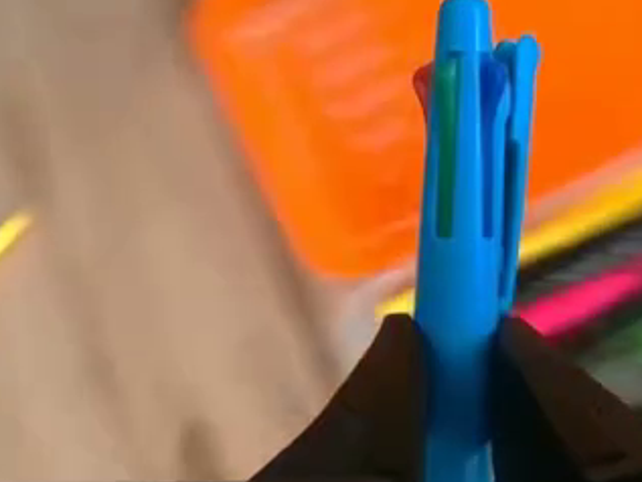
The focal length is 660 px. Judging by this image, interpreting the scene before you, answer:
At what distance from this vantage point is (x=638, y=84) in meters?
0.26

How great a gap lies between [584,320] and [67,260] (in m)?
0.24

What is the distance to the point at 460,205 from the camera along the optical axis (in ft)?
0.30

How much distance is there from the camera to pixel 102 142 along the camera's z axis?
0.33 meters

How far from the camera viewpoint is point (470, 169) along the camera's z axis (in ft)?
0.30

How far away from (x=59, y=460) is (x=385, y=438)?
29.5cm

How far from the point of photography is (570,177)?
263mm

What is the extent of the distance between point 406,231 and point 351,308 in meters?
0.04

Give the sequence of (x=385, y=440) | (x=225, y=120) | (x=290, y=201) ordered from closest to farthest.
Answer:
1. (x=385, y=440)
2. (x=290, y=201)
3. (x=225, y=120)

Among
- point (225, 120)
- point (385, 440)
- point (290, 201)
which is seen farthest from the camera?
point (225, 120)

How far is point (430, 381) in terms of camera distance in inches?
3.53

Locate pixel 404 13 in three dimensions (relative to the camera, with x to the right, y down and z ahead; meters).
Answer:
(0.037, -0.099, 0.280)

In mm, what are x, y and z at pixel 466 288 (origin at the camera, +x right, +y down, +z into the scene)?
(21, 7, 90)

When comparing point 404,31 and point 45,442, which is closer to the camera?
point 404,31

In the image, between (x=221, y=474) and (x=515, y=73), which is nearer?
(x=515, y=73)

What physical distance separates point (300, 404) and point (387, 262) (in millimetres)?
77

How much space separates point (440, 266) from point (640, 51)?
0.718 feet

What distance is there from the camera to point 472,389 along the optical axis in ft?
0.29

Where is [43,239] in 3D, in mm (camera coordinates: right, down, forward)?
(-133, -1, 331)

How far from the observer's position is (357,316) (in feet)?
0.85

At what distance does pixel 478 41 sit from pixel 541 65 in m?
0.19

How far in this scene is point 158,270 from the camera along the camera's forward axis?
1.028ft

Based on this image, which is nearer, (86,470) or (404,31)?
(404,31)
